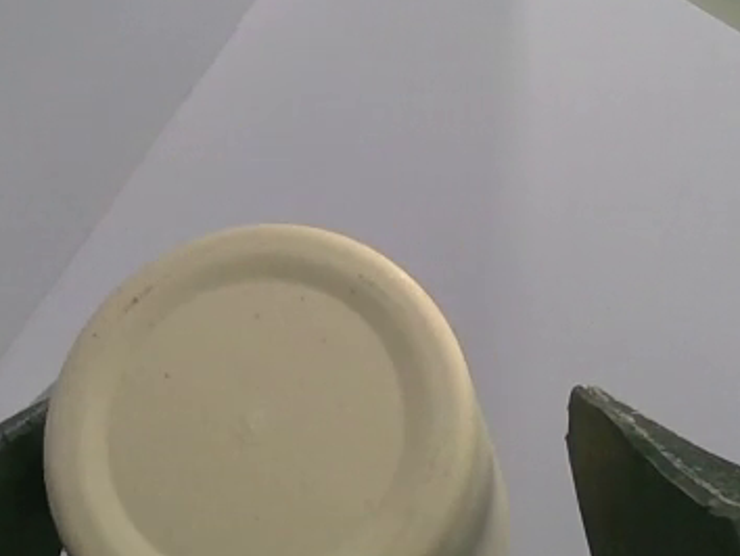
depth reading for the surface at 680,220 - 849 mm
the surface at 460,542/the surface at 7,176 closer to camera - the surface at 460,542
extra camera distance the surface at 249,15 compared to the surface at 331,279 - 862 mm
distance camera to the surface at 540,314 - 875 mm
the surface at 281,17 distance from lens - 967 mm
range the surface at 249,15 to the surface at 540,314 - 494 mm
